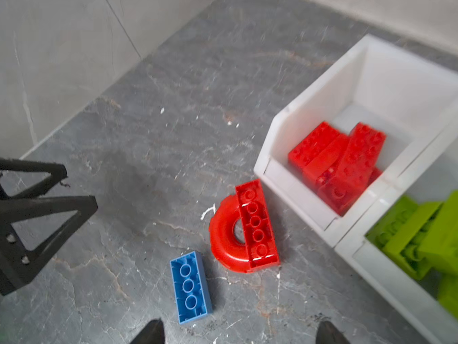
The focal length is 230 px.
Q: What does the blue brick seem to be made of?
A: It seems to be made of plastic.
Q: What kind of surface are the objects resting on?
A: They are on a dark grey, marble-look surface with lighter veins.
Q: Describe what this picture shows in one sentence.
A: A blue toy brick, a red ring and a red toy brick lie on a grey surface beside white bins holding red and green bricks, with black gripper parts at the edges of the view.
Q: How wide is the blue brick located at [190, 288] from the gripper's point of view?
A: 4 centimetres
